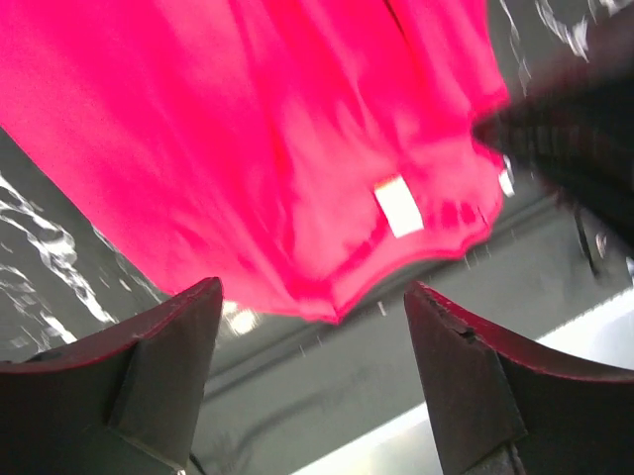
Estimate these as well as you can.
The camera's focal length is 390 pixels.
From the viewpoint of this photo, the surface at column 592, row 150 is 9.4 cm away.
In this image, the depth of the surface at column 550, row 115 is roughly 9.7 cm.
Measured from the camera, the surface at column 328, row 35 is 25.4 cm away.
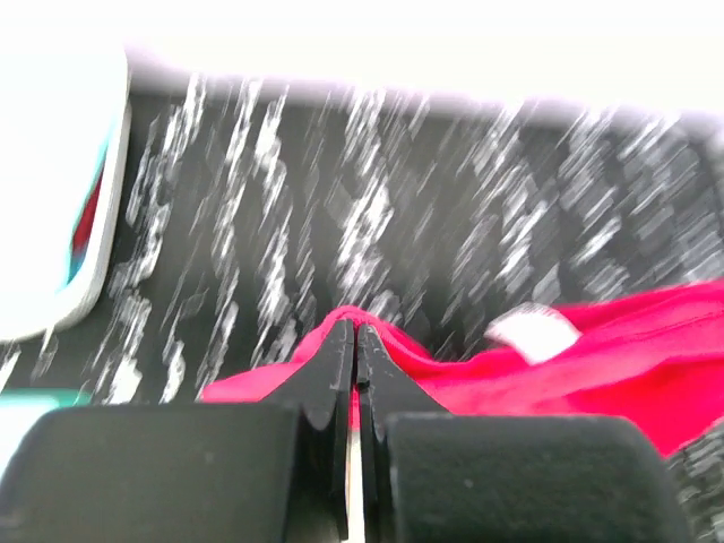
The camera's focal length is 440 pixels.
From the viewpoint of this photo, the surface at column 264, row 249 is 56.4 cm away.
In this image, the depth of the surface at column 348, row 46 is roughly 55.2 cm.
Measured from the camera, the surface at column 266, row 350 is 52.6 cm away.
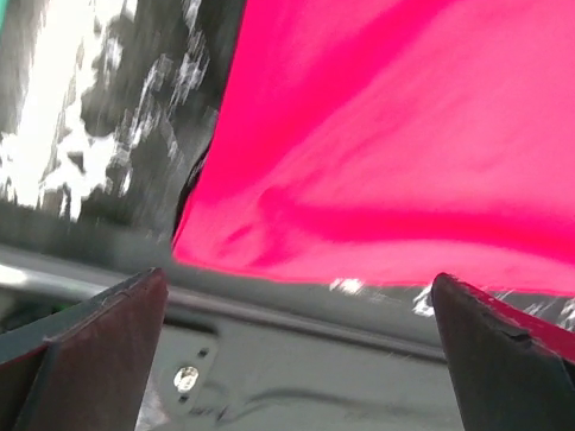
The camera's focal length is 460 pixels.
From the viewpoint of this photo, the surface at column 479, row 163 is 31.3 cm away.
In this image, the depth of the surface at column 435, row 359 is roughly 38.1 cm.
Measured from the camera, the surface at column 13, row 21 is 22.7 cm away.
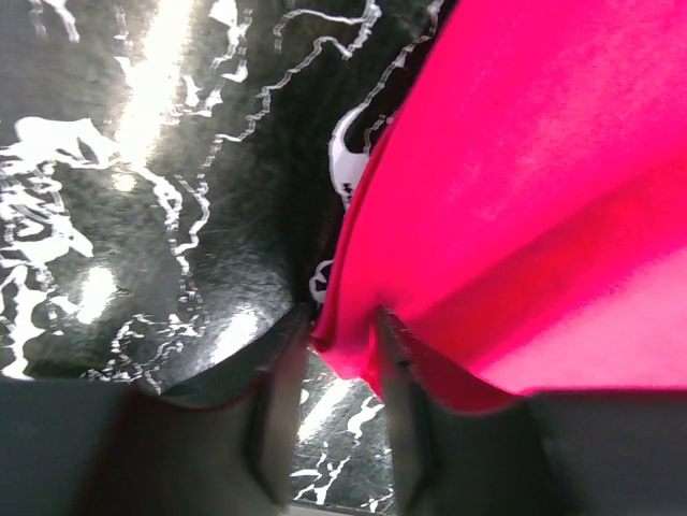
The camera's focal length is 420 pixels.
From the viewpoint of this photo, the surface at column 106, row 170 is 11.5 cm away.
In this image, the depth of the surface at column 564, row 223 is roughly 13.9 cm.
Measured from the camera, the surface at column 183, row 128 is 11.1 cm away.
